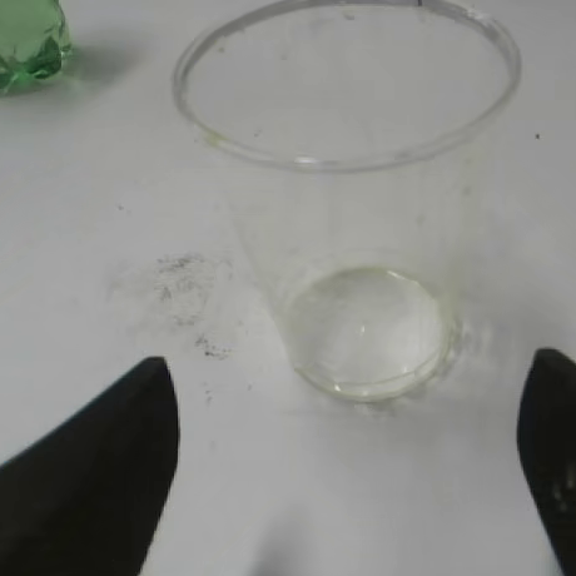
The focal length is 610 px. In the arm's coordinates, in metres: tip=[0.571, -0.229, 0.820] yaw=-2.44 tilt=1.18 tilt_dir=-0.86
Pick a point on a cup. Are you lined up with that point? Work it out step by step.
Cup: at (331, 237)
Going straight down, the gripper lands at: (349, 510)
Gap right in the image ≈ -0.004 m
Gap up in the image ≈ 0.034 m
Image right, in the arm's axes = (cos(yaw), sin(yaw)) = (cos(-2.44), sin(-2.44)) = (-0.764, -0.645)
Image up, in the arm's axes = (-sin(yaw), cos(yaw)) = (0.645, -0.764)
Move = gap right × image right + gap up × image up = -0.004 × (-0.764, -0.645) + 0.034 × (0.645, -0.764) = (0.025, -0.023) m
Goal = tip + move = (0.571, -0.229) + (0.025, -0.023) = (0.596, -0.252) m
Distance to move = √(0.025² + (-0.023)²) = 0.034 m
Lined up (within 0.02 m)? 0.034 ≥ 0.02, so no
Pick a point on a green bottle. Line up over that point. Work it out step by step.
Green bottle: at (10, 43)
Going straight down, the gripper lands at: (349, 510)
Gap right in the image ≈ -0.162 m
Gap up in the image ≈ 0.226 m
Image right, in the arm's axes = (cos(yaw), sin(yaw)) = (cos(-2.44), sin(-2.44)) = (-0.764, -0.645)
Image up, in the arm's axes = (-sin(yaw), cos(yaw)) = (0.645, -0.764)
Move = gap right × image right + gap up × image up = -0.162 × (-0.764, -0.645) + 0.226 × (0.645, -0.764) = (0.270, -0.068) m
Goal = tip + move = (0.571, -0.229) + (0.270, -0.068) = (0.841, -0.297) m
Distance to move = √(0.270² + (-0.068)²) = 0.278 m
Lined up before the move (within 0.02 m)? 0.278 ≥ 0.02, so no
